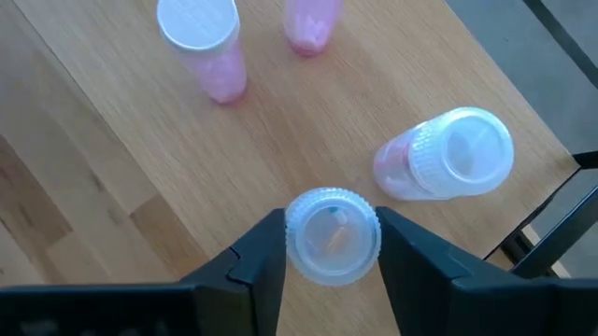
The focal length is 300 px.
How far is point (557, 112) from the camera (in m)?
1.29
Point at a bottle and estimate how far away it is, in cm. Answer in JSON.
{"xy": [445, 161], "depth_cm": 10.1}
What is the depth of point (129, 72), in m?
0.29
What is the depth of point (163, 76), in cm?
29.7
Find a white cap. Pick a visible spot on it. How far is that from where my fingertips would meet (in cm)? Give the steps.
Where the fingertips would meet: pixel (334, 220), depth ≈ 10.9 cm
White cap: pixel (333, 224), depth ≈ 9.9 cm
Forward = object depth − fingertip depth = 9.9 − 10.9 = -1.0 cm
Right of the fingertips ≈ -0.2 cm
Down from the fingertips ≈ 0.0 cm
Distance = √(forward² + right² + down²) = √((-1.0)² + (-0.2)² + 0.0²) = 1.0 cm
